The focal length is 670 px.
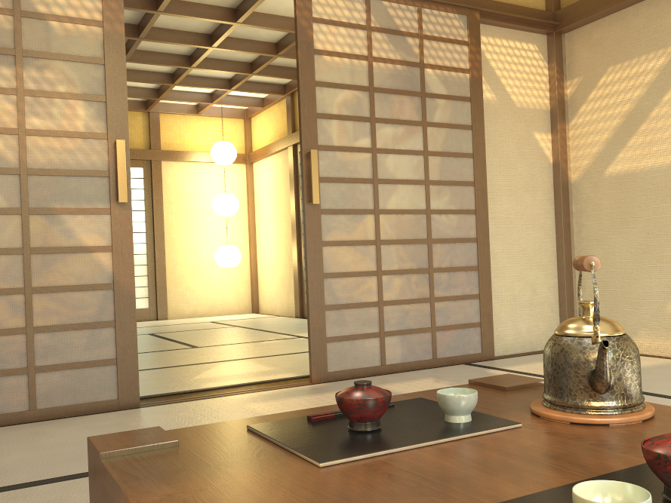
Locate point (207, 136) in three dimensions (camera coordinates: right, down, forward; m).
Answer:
(-1.85, -1.66, 9.73)

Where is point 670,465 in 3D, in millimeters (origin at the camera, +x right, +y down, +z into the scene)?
(373, 238, 742)

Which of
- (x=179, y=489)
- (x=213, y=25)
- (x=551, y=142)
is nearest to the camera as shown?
(x=179, y=489)

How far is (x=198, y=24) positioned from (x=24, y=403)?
453 cm

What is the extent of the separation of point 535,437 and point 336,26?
3209 millimetres

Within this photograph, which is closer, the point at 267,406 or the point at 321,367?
the point at 267,406

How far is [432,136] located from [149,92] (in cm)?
552

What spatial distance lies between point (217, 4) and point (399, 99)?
278 cm

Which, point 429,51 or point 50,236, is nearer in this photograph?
point 50,236

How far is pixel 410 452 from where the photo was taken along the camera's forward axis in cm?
104

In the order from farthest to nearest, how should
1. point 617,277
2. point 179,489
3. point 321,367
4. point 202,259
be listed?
1. point 202,259
2. point 617,277
3. point 321,367
4. point 179,489

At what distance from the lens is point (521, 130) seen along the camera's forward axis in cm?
465

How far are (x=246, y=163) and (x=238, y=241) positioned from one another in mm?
1168

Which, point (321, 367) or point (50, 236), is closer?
point (50, 236)

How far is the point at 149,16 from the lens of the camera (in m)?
6.01

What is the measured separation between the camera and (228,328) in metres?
7.42

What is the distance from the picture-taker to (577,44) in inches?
185

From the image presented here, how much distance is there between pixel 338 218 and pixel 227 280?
6.20 m

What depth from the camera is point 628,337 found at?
1.22m

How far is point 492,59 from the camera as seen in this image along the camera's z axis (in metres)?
4.55

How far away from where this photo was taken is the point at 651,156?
13.8 ft

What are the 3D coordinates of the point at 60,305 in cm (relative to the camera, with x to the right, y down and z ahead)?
(-127, 25, 309)

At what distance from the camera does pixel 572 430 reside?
3.72 ft
